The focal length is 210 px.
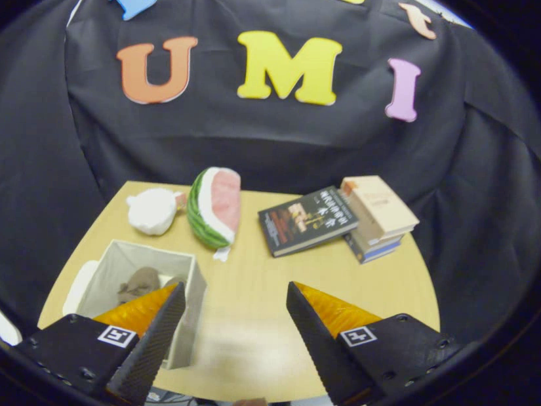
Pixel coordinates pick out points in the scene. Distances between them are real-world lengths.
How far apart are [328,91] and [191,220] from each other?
68.1 centimetres

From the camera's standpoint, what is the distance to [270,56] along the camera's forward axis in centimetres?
55.1

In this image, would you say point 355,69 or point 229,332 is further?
point 355,69

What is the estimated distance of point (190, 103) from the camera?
644 mm

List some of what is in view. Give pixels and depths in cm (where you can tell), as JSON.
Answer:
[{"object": "dark book", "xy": [307, 219], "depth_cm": 60.4}, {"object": "brownish shoe", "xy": [139, 282]}, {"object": "wooden table", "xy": [275, 284], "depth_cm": 50.5}, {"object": "watermelon-slice plush", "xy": [214, 206], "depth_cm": 53.6}, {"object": "pale grey storage box", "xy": [191, 284]}, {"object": "white plush toy", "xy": [151, 209], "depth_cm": 52.1}]

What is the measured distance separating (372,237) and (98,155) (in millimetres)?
1162

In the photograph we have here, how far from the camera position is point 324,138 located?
2.527 ft

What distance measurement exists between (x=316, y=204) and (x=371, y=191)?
22.3 centimetres

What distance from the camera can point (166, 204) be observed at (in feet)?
1.832

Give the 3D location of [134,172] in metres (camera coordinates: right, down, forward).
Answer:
(-0.617, -0.160, 0.816)

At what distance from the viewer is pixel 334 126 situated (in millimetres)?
739

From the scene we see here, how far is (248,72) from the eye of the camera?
589 millimetres

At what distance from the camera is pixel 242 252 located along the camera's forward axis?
577mm

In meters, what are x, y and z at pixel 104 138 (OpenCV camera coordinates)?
(-0.716, -0.325, 0.669)

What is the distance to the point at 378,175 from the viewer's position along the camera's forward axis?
2.904 ft

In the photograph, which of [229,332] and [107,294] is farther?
[229,332]

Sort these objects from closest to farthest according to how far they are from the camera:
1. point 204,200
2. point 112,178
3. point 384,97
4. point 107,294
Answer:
point 107,294
point 204,200
point 384,97
point 112,178

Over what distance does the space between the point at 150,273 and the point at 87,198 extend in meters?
0.758
